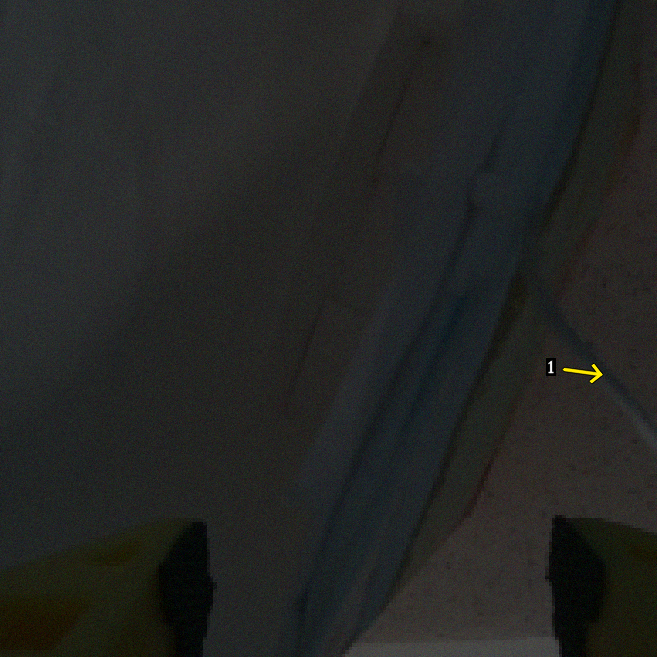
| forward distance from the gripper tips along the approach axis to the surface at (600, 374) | 20 cm |
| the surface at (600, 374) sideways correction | right: 10 cm |
